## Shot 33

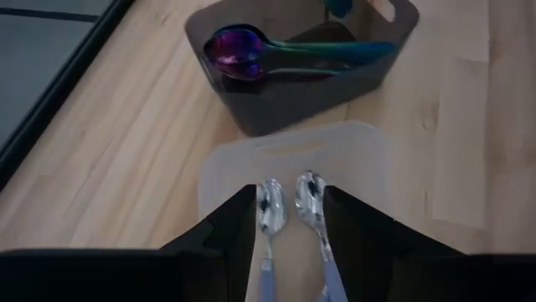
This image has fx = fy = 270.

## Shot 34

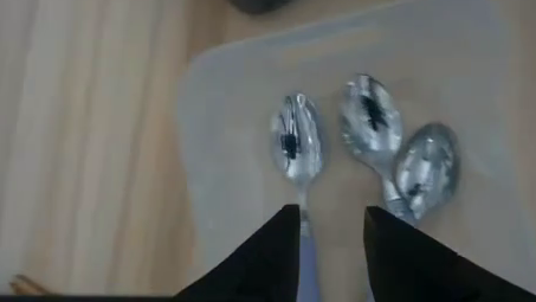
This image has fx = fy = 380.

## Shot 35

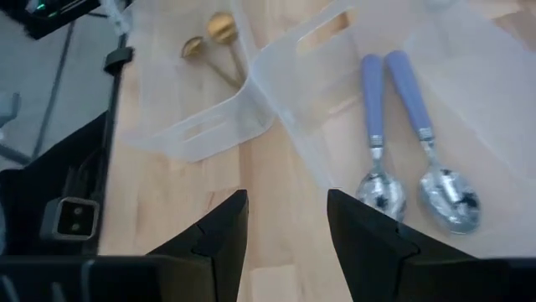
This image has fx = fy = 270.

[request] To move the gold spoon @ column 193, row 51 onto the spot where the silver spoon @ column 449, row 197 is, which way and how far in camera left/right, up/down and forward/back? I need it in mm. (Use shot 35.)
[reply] 236 millimetres to the right, then 169 millimetres down, then 161 millimetres back
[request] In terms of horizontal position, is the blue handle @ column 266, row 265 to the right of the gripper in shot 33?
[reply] No
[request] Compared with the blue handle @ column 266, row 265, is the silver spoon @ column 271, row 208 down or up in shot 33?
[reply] Up
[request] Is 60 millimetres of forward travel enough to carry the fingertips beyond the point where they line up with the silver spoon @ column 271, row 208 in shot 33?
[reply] No
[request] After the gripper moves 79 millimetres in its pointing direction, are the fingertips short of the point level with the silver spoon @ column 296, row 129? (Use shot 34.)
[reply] Yes
